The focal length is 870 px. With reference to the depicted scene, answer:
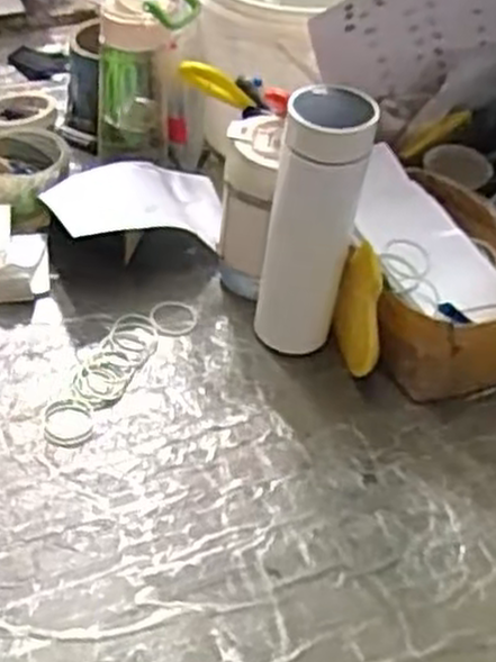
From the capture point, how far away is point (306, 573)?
62.3 cm

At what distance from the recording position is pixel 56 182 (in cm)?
82.1

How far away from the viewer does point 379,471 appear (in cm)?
69.7

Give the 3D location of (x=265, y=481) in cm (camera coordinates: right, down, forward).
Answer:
(1.1, 11.3, 67.5)

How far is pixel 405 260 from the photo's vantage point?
0.748 metres

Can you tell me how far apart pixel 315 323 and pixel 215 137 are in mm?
317

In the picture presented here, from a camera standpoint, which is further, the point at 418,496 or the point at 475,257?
the point at 475,257

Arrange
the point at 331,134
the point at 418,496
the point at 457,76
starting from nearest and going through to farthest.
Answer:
the point at 331,134
the point at 418,496
the point at 457,76

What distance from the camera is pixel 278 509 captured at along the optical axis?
0.658 meters

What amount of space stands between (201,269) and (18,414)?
0.233 metres

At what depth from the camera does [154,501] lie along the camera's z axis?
0.647 m

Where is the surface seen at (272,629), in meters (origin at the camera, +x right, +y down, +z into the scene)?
(0.014, 0.194, 0.591)

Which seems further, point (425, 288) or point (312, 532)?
point (425, 288)

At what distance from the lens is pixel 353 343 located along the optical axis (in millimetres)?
732

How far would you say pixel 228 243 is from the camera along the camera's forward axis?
78.3 centimetres

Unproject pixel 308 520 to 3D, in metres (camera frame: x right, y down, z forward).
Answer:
(0.041, 0.136, 0.654)

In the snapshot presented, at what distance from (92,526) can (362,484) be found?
20.7cm

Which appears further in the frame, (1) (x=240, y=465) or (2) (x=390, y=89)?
(2) (x=390, y=89)

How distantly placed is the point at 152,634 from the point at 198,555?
66 millimetres

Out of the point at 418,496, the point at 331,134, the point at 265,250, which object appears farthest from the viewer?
the point at 265,250

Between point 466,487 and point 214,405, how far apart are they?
0.200 meters

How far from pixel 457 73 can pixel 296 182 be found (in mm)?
251

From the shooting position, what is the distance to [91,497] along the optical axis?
2.115ft
